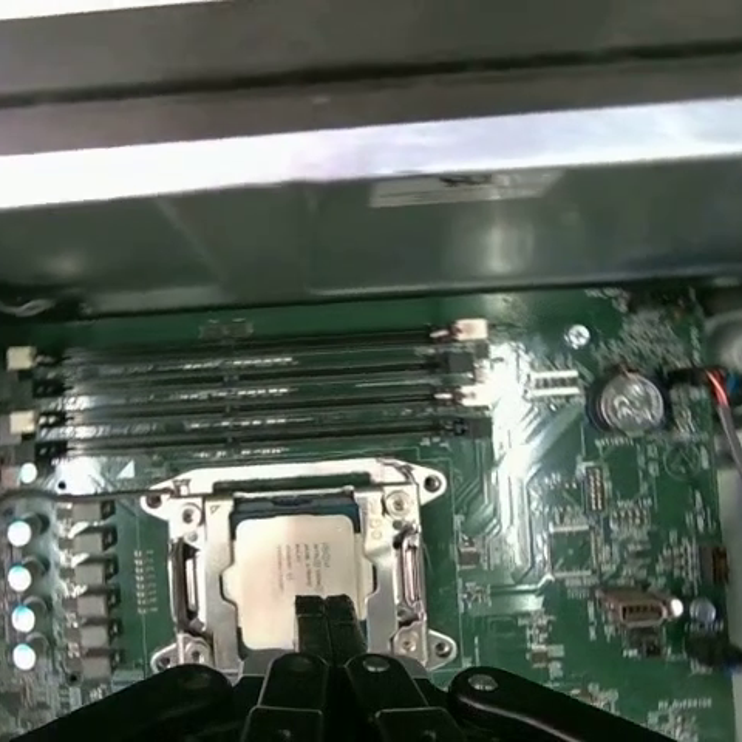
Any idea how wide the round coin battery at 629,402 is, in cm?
2.4 cm

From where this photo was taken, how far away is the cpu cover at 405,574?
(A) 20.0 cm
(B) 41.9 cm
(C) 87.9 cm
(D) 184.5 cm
(A)

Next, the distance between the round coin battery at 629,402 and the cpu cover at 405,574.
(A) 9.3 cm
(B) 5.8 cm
(A)

